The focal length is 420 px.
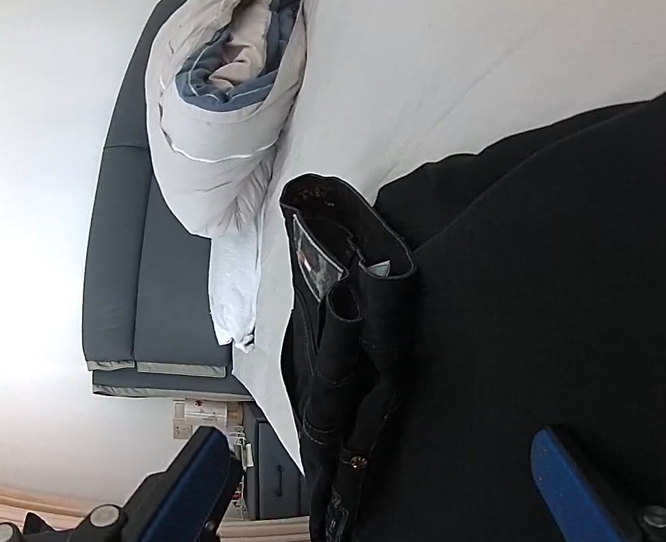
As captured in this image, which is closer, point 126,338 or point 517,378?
point 517,378

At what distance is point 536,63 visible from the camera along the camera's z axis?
13.0 cm

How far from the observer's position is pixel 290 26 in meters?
0.861

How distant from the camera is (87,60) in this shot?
67.58 inches

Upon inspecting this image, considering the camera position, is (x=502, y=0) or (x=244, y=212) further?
(x=244, y=212)

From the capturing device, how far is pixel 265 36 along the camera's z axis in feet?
2.694

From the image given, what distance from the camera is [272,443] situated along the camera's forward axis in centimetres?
137.1

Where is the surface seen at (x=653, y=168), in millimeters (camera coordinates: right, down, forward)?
(71, -26, 74)

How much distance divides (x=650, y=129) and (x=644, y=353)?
0.172ft

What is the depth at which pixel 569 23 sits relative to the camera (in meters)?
0.112

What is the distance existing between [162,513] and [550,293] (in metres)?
0.111

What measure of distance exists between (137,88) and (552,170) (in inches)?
74.85

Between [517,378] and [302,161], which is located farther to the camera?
[302,161]

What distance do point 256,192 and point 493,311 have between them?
3.194 feet

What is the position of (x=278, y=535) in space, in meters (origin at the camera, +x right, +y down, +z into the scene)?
(-0.208, 0.887, 1.226)

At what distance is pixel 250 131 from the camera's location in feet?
2.532

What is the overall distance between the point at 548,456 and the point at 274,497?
1.511 metres

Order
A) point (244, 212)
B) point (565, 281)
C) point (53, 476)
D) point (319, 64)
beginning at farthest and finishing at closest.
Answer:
point (53, 476) > point (244, 212) > point (319, 64) > point (565, 281)

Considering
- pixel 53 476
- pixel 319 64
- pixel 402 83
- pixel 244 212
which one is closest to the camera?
pixel 402 83

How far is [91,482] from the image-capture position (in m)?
1.547

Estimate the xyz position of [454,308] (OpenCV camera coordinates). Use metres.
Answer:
(0.044, 0.013, 0.149)

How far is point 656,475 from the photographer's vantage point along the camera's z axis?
0.065 metres

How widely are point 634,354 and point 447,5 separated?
0.704ft
